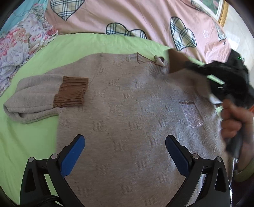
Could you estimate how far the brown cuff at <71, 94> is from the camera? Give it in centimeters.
about 17 cm

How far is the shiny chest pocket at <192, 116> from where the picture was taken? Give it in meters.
about 0.24 m

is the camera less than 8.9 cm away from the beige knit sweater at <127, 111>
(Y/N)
N

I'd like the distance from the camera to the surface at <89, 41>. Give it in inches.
about 12 in

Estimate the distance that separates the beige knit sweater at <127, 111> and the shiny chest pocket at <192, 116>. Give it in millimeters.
about 200 mm

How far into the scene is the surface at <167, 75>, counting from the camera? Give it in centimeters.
about 28 cm

